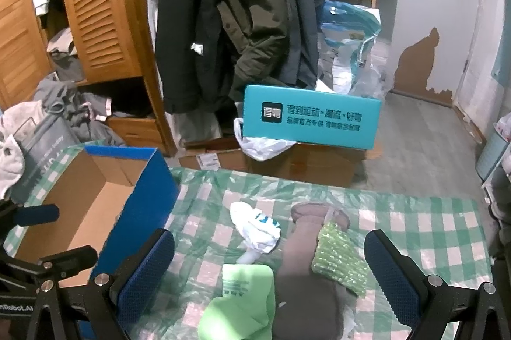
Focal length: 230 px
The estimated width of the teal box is 5.2 in.
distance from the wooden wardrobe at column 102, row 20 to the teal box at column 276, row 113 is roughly 29.7 in
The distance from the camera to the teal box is 21.7 in.
